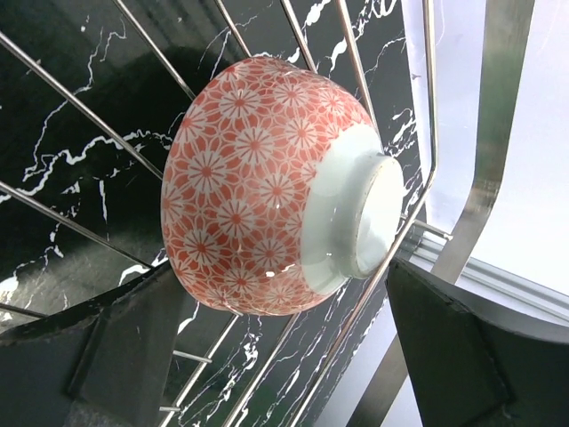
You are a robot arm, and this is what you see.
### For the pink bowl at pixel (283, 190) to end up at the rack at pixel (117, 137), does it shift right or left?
left

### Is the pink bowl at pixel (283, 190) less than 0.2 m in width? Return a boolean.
true

